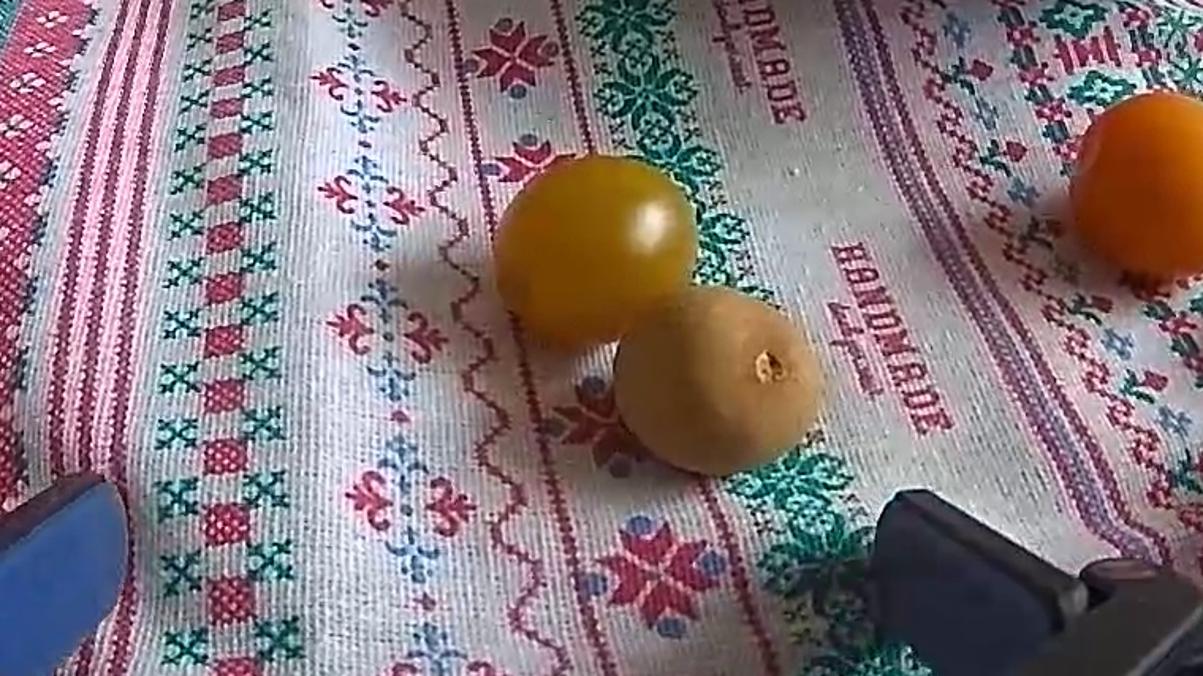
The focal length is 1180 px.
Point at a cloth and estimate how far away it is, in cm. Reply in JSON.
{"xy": [59, 168], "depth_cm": 20.3}
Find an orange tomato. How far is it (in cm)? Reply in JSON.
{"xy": [1164, 186], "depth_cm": 17.8}
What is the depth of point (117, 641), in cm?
14.1
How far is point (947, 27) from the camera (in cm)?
22.4
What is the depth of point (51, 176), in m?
0.202
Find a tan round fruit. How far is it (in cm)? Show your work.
Position in the image: (719, 382)
Edges: (632, 436), (801, 331)
Span in pixels = sqrt((801 - 632)**2 + (436 - 331)**2) = 199 px
Actual span ~ 2.8 cm
Depth = focal length * actual span / span in pixels = 1180 * 2.8 / 199 = 16.6 cm
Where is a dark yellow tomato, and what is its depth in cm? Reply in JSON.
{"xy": [594, 249], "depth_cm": 17.3}
